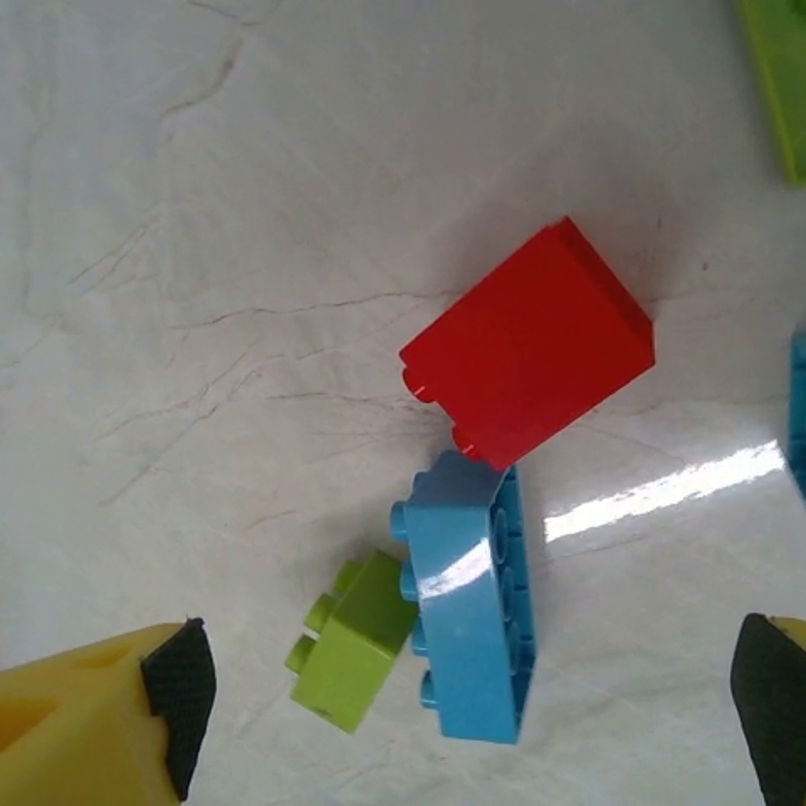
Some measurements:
If the small lime brick at pixel x=353, y=638 is struck on the side facing away from the red block at pixel x=528, y=345, which way does it get knocked from the camera's view, left or right? Format: JSON
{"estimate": "right"}

Suppose a coordinate system puts the red block at pixel x=528, y=345 at a lower x than the small lime brick at pixel x=353, y=638. Toward which image side, left or right, does x increase? Format: JSON
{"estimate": "left"}

After turning the picture upside down, would the red block at pixel x=528, y=345 end up nearer the top edge than the small lime brick at pixel x=353, y=638? Format: JSON
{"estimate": "no"}

